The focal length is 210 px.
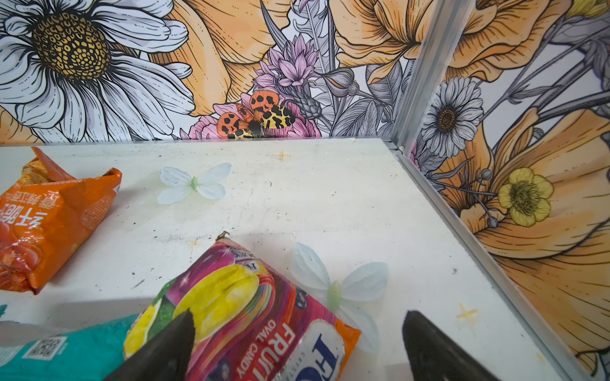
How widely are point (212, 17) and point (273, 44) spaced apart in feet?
0.302

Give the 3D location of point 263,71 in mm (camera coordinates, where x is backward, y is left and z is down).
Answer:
(-367, 61, -209)

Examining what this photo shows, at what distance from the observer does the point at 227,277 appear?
13.9cm

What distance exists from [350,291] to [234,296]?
0.121 m

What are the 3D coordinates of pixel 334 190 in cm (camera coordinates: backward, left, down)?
(-31.3, -5.2, -1.6)

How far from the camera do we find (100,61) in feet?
1.086

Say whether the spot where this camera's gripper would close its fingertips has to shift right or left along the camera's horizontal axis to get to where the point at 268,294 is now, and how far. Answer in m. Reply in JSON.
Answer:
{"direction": "left", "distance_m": 0.020}

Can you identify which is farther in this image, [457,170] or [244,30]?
[457,170]

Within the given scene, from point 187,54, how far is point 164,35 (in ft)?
0.112

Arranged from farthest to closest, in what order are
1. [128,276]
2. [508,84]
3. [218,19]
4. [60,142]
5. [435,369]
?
[60,142] > [218,19] > [508,84] > [128,276] > [435,369]

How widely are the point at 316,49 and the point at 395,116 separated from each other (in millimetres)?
210

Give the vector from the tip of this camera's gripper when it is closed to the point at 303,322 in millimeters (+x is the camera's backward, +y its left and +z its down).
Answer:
(-51, -4, 26)

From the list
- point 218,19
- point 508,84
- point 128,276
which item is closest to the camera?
point 128,276

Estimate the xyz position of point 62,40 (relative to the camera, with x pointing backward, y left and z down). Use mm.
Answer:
(-311, 342, -220)

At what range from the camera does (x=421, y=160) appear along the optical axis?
1.432ft

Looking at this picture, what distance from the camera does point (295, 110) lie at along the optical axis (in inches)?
16.50

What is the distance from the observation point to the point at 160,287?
20.5cm

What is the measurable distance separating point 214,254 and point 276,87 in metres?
0.330

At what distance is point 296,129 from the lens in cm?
44.6

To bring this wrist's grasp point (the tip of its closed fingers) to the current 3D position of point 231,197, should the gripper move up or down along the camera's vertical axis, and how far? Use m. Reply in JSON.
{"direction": "up", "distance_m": 0.055}

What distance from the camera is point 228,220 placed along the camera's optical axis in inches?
10.44

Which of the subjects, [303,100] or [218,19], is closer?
[218,19]

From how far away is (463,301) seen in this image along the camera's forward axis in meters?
0.207

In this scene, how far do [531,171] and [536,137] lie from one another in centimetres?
3.6

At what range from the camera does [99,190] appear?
0.766 feet

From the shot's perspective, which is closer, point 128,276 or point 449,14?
point 128,276

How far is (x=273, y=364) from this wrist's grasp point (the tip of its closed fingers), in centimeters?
5.2
